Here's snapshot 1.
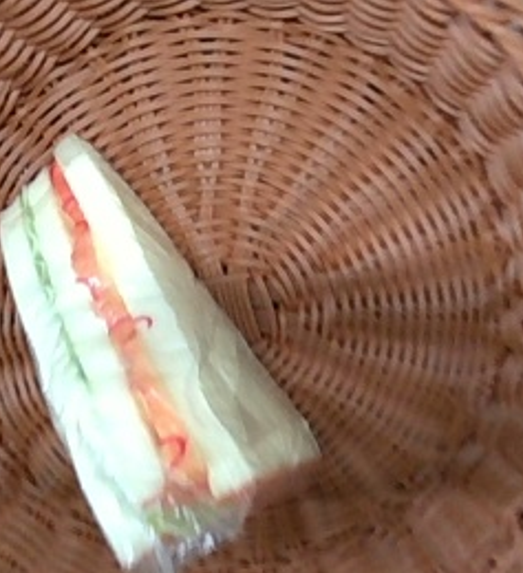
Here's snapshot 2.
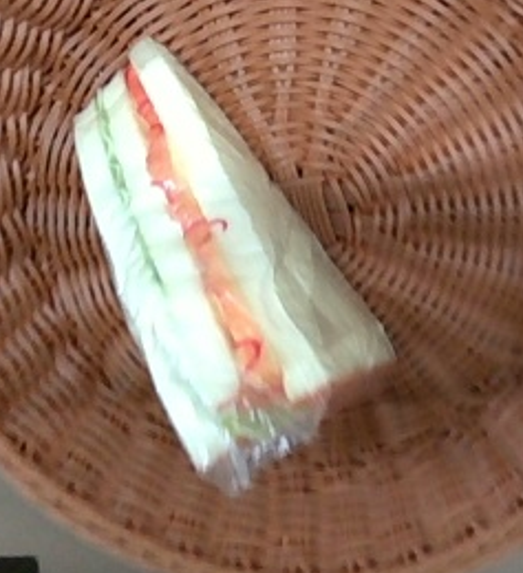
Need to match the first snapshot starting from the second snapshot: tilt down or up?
Up.

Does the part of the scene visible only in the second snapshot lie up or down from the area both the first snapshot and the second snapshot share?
Down.

